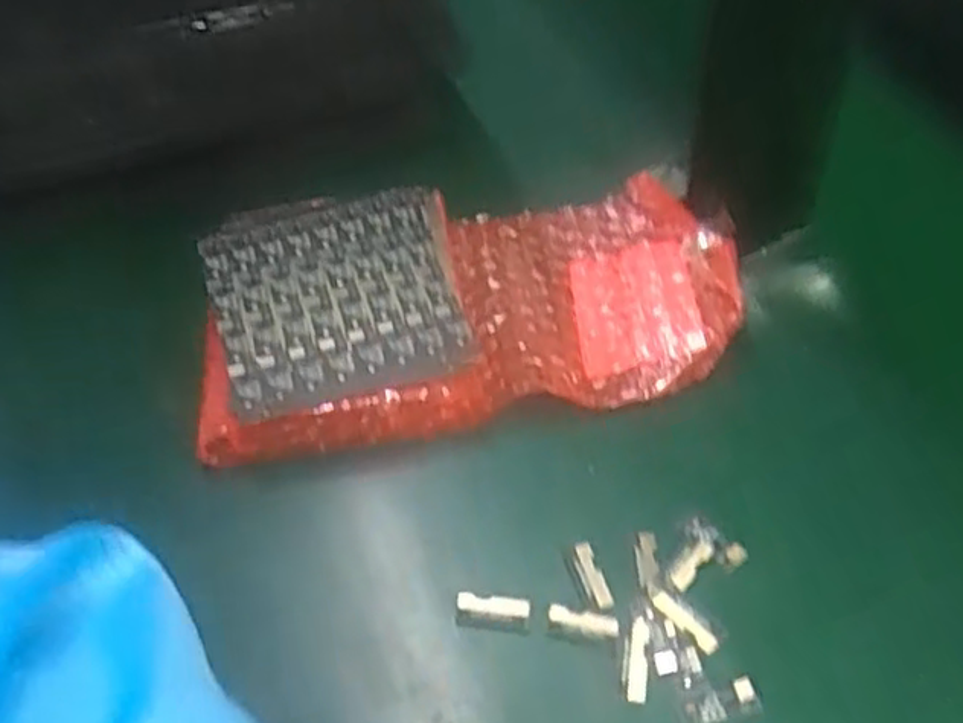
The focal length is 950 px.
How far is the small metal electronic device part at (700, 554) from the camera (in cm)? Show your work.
Endpoints: (717, 529), (677, 592)
Actual size ~ 2.6 cm
Apparent size = sqrt((717 - 677)**2 + (592 - 529)**2) = 75 px
Distance from the camera = focal length * actual size / apparent size = 950 * 2.6 / 75 = 32.9 cm
